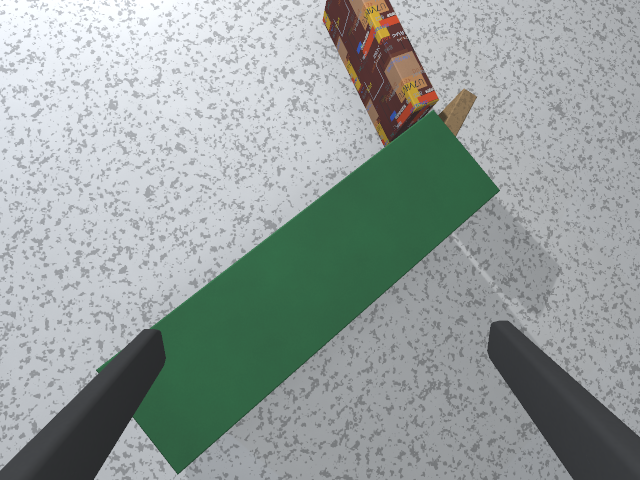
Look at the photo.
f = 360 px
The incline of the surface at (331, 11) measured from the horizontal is 90°.
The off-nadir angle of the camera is 11°.
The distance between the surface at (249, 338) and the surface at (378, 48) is 8.7 inches.
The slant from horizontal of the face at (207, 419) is 0°.
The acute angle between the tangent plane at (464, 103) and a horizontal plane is 1°.
